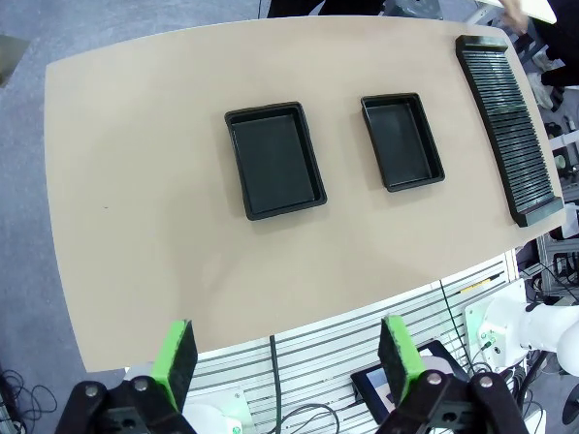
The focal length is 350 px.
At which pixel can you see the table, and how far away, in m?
(122,176), 0.549 m

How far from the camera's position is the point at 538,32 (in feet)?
5.194

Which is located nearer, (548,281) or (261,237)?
(261,237)

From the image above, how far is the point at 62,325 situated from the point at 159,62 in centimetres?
126.0

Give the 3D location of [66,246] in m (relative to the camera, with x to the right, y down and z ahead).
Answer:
(-0.384, 0.051, 0.515)

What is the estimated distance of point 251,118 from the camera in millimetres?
599

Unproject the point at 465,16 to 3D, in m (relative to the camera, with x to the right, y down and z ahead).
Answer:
(1.235, -1.407, 1.946)

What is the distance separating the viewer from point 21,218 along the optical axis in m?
1.239

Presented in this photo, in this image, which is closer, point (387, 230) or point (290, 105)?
point (290, 105)

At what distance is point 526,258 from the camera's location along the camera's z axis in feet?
5.780

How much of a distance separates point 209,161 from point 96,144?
0.209 m

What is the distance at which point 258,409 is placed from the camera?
2.235 feet

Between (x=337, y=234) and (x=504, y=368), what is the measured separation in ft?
2.227

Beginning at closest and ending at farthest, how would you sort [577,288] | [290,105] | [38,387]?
[290,105]
[38,387]
[577,288]

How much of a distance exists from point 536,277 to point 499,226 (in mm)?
1458

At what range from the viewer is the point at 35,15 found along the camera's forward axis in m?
1.291

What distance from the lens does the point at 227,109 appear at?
59.9 cm

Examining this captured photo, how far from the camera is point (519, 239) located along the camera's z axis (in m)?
0.712
